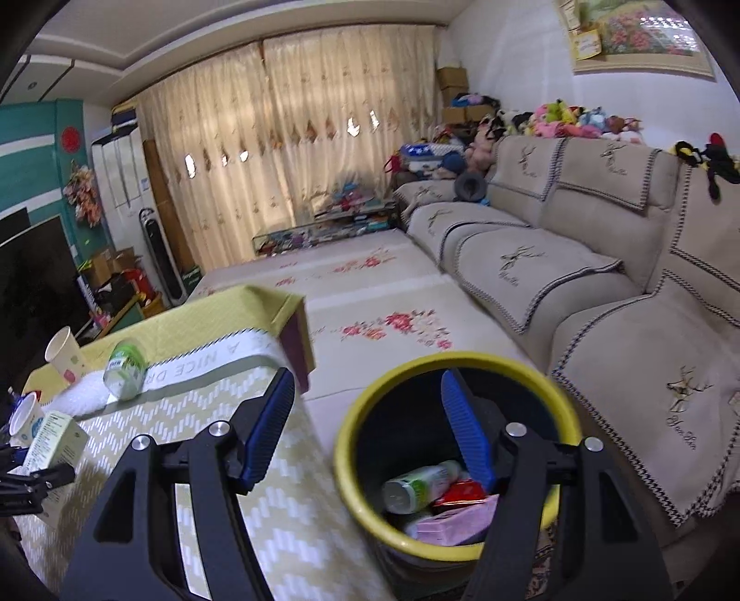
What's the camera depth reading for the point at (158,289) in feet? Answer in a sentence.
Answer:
I'd say 6.7 ft.
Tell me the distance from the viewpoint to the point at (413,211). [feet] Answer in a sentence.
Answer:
That's 6.3 ft.
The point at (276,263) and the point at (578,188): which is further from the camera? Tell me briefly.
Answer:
Farther: the point at (276,263)
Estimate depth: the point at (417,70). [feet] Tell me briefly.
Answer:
Estimated at 6.6 ft.
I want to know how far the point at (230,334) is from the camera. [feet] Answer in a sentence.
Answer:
It's 1.1 ft away.
